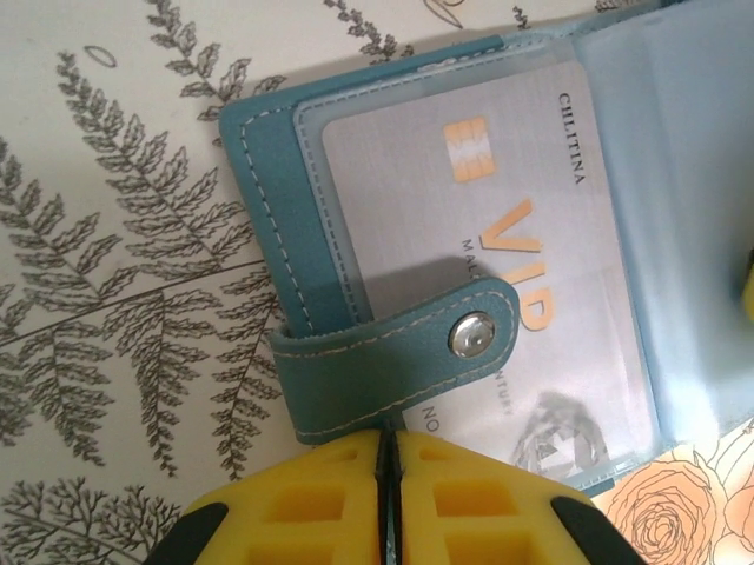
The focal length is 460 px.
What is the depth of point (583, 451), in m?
0.099
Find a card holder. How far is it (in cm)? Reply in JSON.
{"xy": [687, 232], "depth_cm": 9.9}
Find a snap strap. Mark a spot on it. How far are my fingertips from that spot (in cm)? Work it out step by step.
Where the fingertips would meet: pixel (389, 451), depth ≈ 9.4 cm
Snap strap: pixel (351, 379), depth ≈ 8.2 cm
Ahead = object depth − fingertip depth = 8.2 − 9.4 = -1.2 cm
Right of the fingertips ≈ -0.7 cm
Down from the fingertips ≈ -1.7 cm
Straight-line distance = √(ahead² + right² + down²) = √((-1.2)² + (-0.7)² + (-1.7)²) = 2.2 cm
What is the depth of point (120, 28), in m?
0.080
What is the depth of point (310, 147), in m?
0.082
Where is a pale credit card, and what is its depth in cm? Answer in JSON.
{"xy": [480, 179], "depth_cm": 8.9}
